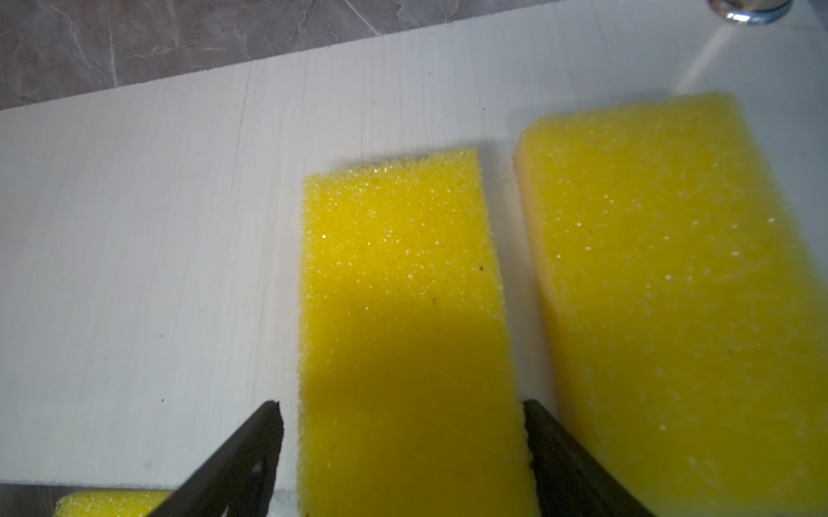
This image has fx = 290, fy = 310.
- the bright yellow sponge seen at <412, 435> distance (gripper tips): 10 mm
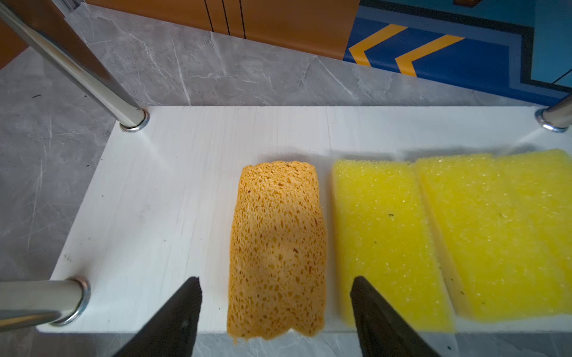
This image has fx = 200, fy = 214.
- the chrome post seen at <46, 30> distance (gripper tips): 213 mm
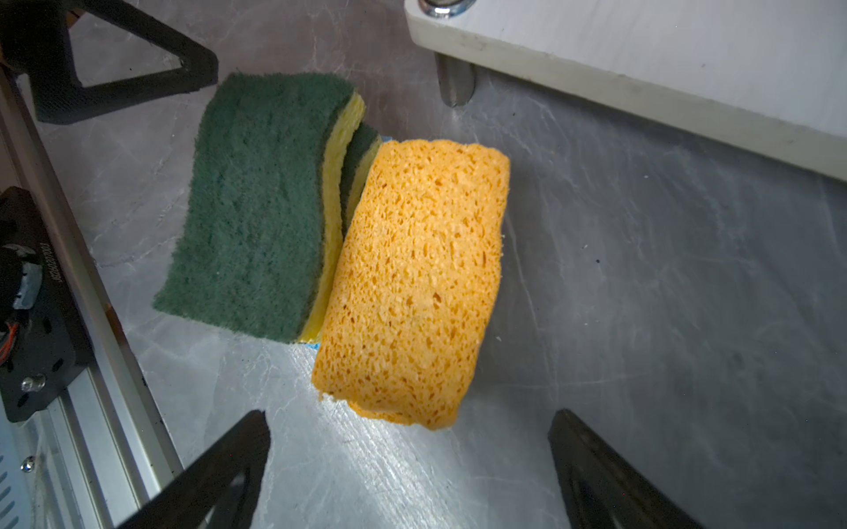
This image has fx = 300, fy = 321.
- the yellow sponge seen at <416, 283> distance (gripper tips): 48 mm
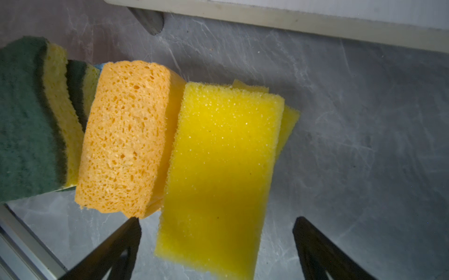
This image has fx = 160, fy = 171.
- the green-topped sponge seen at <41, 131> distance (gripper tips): 134 mm
